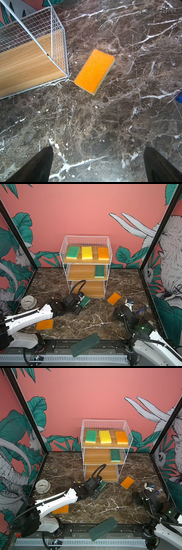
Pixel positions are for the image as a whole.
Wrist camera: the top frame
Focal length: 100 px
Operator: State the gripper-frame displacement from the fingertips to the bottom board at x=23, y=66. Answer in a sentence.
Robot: In gripper coordinates, the offset from the fingertips to the bottom board at x=23, y=66 is 26 centimeters to the left, 1 centimeter up and 31 centimeters forward.
